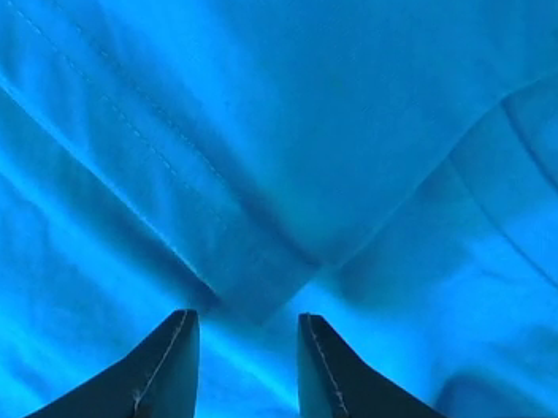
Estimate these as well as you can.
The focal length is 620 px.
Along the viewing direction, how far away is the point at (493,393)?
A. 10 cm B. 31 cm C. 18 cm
C
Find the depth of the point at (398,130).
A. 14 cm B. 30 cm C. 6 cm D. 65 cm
A
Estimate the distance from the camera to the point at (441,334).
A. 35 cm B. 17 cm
B
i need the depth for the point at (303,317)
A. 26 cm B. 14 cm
B
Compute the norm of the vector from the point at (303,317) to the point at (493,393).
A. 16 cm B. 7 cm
B
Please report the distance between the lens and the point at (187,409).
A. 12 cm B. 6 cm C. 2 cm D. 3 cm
A
